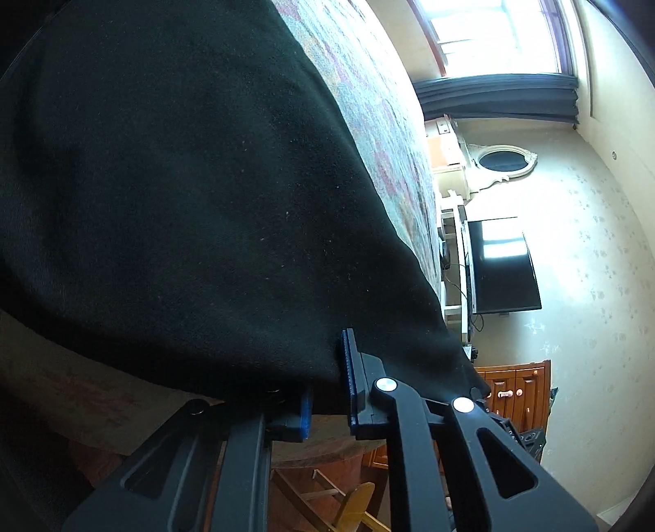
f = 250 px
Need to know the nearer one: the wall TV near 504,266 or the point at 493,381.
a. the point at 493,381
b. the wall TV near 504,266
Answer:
a.
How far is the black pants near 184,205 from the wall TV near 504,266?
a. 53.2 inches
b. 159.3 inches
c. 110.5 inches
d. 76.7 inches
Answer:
d.
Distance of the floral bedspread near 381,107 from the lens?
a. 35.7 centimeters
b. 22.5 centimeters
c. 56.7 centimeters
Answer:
a.
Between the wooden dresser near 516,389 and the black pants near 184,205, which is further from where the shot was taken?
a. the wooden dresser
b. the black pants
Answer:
a.
